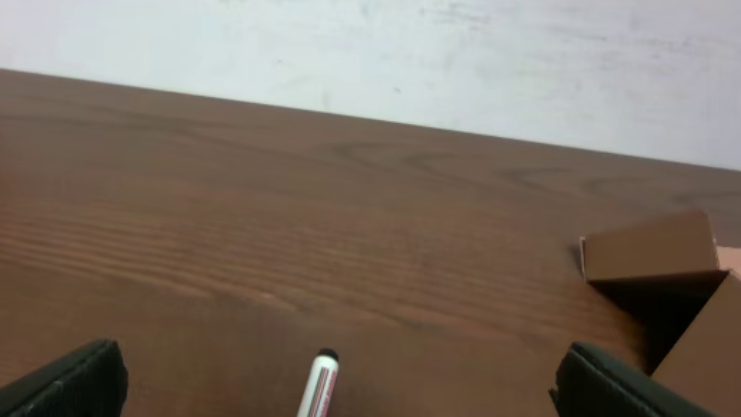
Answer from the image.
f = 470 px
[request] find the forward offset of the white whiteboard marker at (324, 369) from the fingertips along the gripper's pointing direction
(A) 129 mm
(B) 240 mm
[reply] (A)
